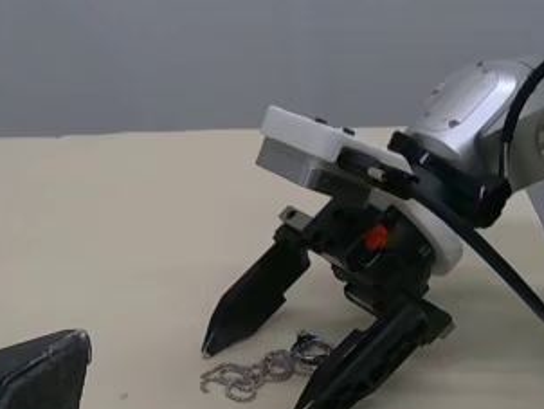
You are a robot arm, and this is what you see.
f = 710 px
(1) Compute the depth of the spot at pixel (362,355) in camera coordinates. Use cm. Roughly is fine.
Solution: Close to 31 cm.
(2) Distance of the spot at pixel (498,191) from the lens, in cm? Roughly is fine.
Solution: Close to 33 cm.
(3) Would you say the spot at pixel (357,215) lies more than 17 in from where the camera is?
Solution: No
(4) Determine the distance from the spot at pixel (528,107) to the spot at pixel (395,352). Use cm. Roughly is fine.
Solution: It's about 13 cm.
